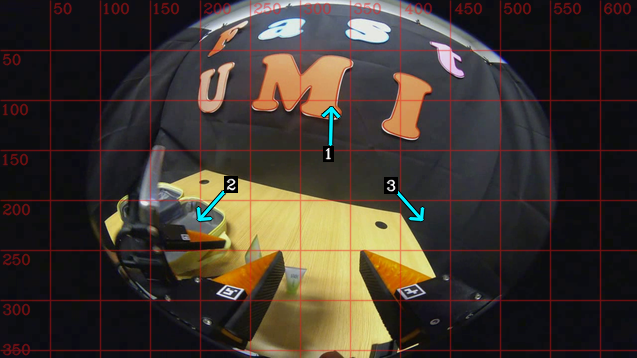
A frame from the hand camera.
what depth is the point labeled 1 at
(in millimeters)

499

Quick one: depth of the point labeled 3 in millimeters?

669

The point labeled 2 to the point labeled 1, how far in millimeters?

610

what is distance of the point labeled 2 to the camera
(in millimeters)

386

